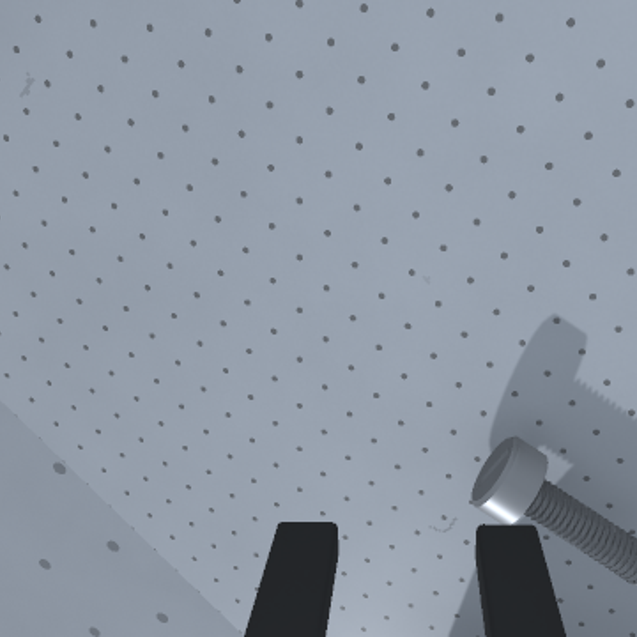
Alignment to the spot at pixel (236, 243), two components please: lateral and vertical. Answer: left: 1.6 inches, then up: 1.4 inches
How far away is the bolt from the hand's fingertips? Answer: 2.2 inches
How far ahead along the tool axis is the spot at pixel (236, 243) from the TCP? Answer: 2.5 inches
